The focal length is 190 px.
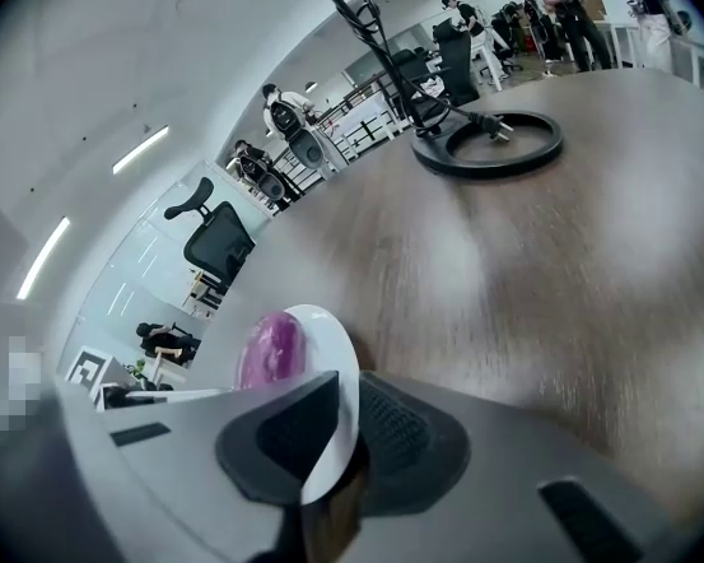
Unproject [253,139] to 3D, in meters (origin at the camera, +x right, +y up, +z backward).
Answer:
(-2.154, 3.137, -3.416)

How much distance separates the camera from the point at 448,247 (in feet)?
0.44

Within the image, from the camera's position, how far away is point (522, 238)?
0.328 feet

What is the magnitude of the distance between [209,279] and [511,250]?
13.631ft

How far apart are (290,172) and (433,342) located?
4.46 meters

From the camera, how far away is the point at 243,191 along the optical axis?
12.436 ft

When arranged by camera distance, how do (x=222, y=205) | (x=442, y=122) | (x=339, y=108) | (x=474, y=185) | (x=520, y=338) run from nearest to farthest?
(x=520, y=338) → (x=474, y=185) → (x=442, y=122) → (x=222, y=205) → (x=339, y=108)

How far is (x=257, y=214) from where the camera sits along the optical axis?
401.0 cm

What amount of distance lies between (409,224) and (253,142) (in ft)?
16.34

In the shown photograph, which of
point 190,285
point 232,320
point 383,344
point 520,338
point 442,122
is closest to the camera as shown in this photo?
point 520,338

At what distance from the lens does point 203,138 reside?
9.836 ft

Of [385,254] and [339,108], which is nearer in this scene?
[385,254]

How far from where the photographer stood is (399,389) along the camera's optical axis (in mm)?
81

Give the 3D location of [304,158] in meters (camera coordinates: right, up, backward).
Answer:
(-0.504, 1.321, -1.838)

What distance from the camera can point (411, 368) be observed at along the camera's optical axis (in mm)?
105

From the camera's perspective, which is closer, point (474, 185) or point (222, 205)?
point (474, 185)

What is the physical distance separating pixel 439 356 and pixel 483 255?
0.236 feet

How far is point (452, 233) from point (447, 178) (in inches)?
3.34

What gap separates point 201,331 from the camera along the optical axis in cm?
331.9

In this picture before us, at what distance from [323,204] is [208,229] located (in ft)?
3.58

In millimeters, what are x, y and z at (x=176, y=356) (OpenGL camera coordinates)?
(-2618, -1110, -2168)

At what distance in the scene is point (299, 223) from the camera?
1.341 feet

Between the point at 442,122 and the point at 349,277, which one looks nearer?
the point at 349,277
